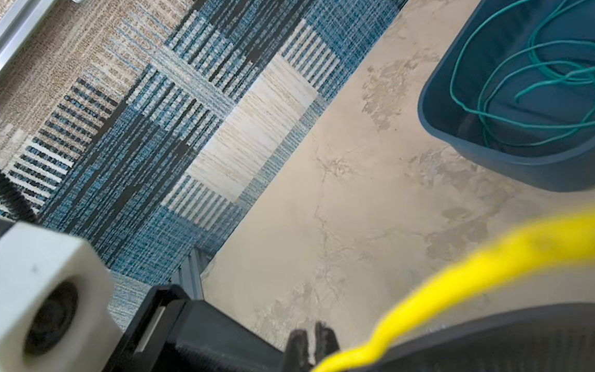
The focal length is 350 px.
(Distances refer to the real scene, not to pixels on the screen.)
How far is pixel (308,247) from pixel (23,160)? It comes to 0.436 meters.
How far does pixel (24,340) lie from the point of view of this shot? Close to 0.086 meters.
Of pixel (590,61) and pixel (272,31), which is a longer way from the camera? Pixel (272,31) sits farther back.
Give me the depth of pixel (308,247). I'd estimate 0.454 meters.
Judge whether pixel (270,367) lies more than 0.08 meters away from the camera. True or false? true
how far away is pixel (23,160) from the camera in this shot The depth is 0.528 meters.
how far is pixel (270,367) from pixel (272,31) in real life 0.530 meters or so.
Give me the depth of pixel (379,85). Depth: 0.499 meters.
